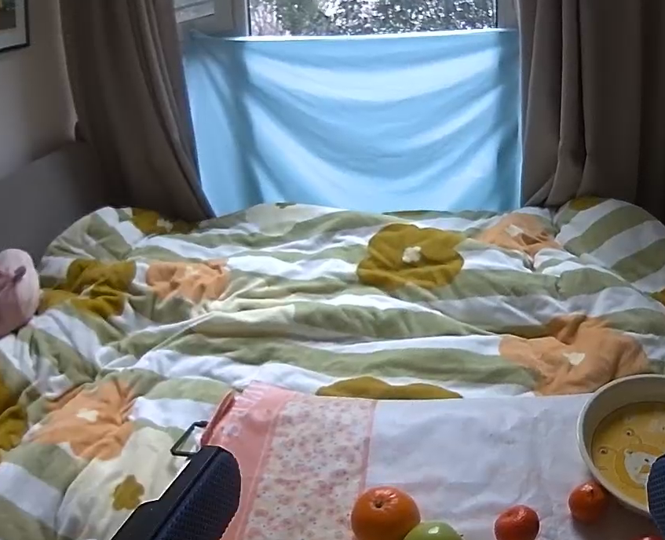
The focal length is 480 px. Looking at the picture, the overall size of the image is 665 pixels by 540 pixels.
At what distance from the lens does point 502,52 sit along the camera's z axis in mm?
1402

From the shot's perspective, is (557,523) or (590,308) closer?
(557,523)

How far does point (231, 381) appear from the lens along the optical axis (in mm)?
915

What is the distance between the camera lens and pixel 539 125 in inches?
50.17

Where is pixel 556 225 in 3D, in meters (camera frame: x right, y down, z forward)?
(0.642, -0.139, 1.294)

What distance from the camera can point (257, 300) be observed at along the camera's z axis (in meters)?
1.105

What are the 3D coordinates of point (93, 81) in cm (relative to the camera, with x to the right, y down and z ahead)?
(-87.6, -66.1, 146.5)

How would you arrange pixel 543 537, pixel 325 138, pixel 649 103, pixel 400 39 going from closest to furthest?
pixel 543 537
pixel 649 103
pixel 400 39
pixel 325 138

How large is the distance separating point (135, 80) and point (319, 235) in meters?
0.850

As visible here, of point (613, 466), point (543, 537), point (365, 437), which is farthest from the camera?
point (365, 437)

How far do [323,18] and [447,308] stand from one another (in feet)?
3.652

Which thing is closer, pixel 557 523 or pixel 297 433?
pixel 557 523

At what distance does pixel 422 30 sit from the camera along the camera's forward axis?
146.3 centimetres

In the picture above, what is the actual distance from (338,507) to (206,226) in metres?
1.333

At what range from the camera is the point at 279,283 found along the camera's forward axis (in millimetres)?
1149

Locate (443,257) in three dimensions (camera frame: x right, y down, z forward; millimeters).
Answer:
(252, -31, 1086)

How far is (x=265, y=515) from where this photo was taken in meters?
0.414

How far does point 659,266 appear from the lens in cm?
98.7

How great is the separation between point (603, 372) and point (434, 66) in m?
1.149

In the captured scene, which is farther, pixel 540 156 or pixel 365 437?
pixel 540 156

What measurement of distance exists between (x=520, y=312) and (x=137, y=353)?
845 mm

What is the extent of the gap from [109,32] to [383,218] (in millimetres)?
1154

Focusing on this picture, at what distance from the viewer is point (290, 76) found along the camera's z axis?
1579mm
